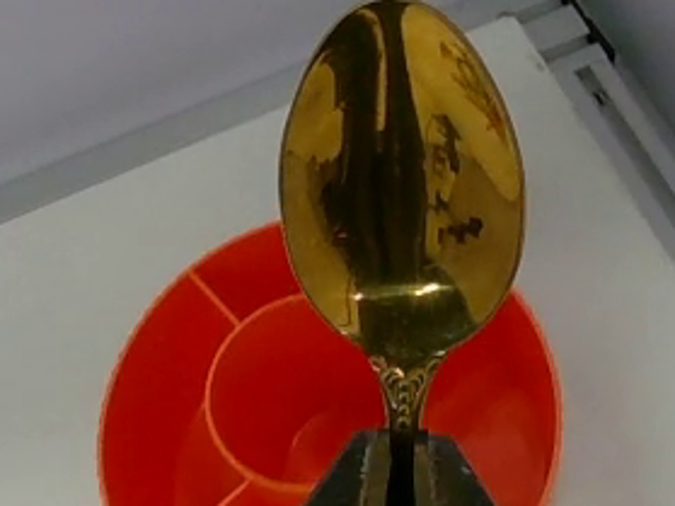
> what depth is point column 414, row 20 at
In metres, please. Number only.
0.129
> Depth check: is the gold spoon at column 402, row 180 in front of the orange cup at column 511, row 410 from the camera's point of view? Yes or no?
yes
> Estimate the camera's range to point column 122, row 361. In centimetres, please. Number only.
31.5
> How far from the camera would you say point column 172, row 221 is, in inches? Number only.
17.9
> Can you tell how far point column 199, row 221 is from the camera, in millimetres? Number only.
453
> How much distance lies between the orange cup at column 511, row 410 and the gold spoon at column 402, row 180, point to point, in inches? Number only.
7.8
